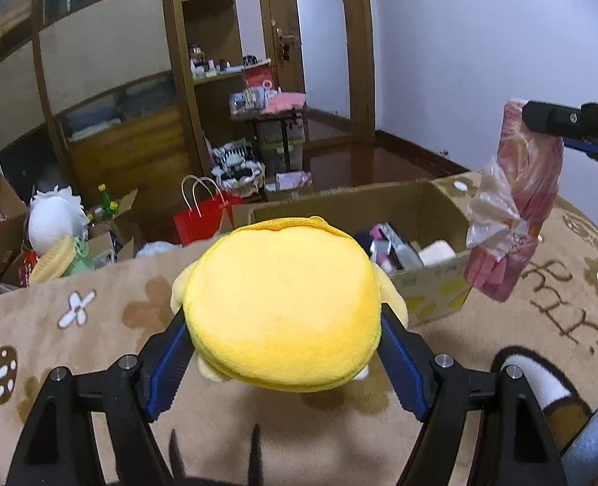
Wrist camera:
Query: In this picture, how far from the camera is the cardboard box at (427,209)?
Result: Somewhere near 34.0 cm.
Query: In this picture, how far from the camera is point (421,263)?
Result: Somewhere near 23.9 cm.
Query: In this picture, how far from the camera is the yellow plush at (281,308)?
Result: Somewhere near 9.7 cm.
Query: In this picture, how far from the camera is point (429,241)?
Result: Somewhere near 35.3 cm.
Query: In this picture, how far from the camera is point (228,178)?
Result: Somewhere near 120.0 cm.
